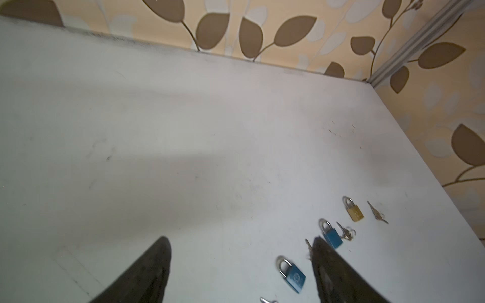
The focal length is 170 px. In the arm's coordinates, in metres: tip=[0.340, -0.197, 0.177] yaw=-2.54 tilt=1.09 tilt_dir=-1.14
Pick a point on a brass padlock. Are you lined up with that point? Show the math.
Brass padlock: at (354, 211)
Where the gripper would land if lowered straight down: (202, 264)
Gap right in the image: about 0.277 m
Gap up in the image: about 0.080 m
Image right, in the arm's axes = (cos(yaw), sin(yaw)) = (cos(-2.54), sin(-2.54)) = (-0.824, -0.566)
Image up, in the arm's axes = (-sin(yaw), cos(yaw)) = (0.566, -0.824)
Move = gap right * image right + gap up * image up = 0.277 * (-0.824, -0.566) + 0.080 * (0.566, -0.824) = (-0.183, -0.223) m
Target = tip + move = (0.340, -0.197) + (-0.183, -0.223) = (0.157, -0.420) m
Length of the move = sqrt((-0.183)^2 + (-0.223)^2) = 0.288 m
Lined up (within 0.02 m)? 0.288 >= 0.02, so no
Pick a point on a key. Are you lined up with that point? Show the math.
Key: at (379, 216)
Where the gripper would land if lowered straight down: (202, 264)
Gap right in the image: about 0.349 m
Gap up in the image: about 0.078 m
Image right, in the arm's axes = (cos(yaw), sin(yaw)) = (cos(-2.54), sin(-2.54)) = (-0.824, -0.566)
Image up, in the arm's axes = (-sin(yaw), cos(yaw)) = (0.566, -0.824)
Move = gap right * image right + gap up * image up = 0.349 * (-0.824, -0.566) + 0.078 * (0.566, -0.824) = (-0.243, -0.262) m
Target = tip + move = (0.340, -0.197) + (-0.243, -0.262) = (0.097, -0.459) m
Length of the move = sqrt((-0.243)^2 + (-0.262)^2) = 0.357 m
Lined up (within 0.02 m)? 0.357 >= 0.02, so no
